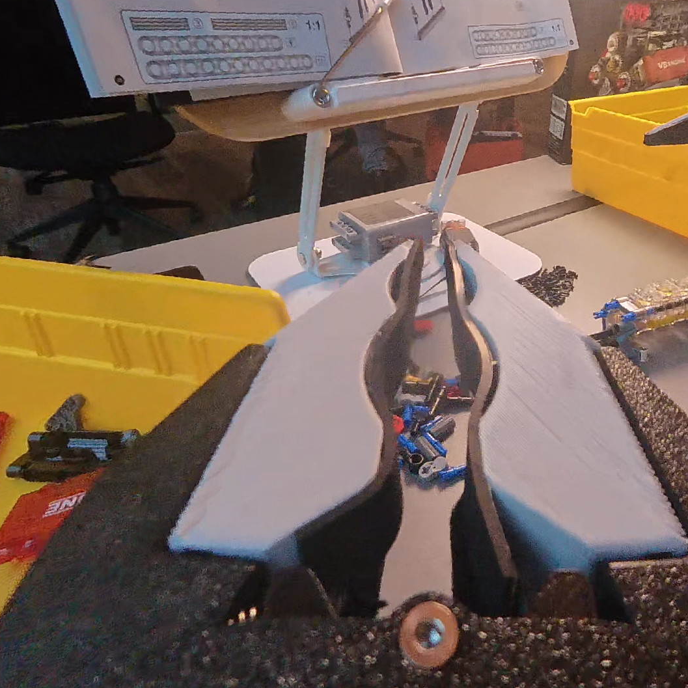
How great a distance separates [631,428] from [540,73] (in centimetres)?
38.2

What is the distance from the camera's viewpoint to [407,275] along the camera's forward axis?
0.119m

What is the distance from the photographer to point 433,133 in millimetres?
2324

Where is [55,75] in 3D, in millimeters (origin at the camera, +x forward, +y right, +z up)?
(1973, -968, 947)

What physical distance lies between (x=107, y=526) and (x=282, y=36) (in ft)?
0.877

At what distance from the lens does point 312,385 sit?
91mm

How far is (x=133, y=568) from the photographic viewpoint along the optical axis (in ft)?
0.228

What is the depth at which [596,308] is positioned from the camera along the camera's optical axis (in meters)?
0.379

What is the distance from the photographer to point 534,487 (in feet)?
0.228

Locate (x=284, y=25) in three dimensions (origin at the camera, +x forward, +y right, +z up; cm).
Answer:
(26.9, -2.8, 16.6)

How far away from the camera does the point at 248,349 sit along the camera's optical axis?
0.102 m

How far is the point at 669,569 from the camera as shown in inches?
2.29

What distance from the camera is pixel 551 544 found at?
6.4cm

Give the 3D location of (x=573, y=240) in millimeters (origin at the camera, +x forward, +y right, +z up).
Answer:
(478, 229, 103)

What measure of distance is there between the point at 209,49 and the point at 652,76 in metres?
0.608
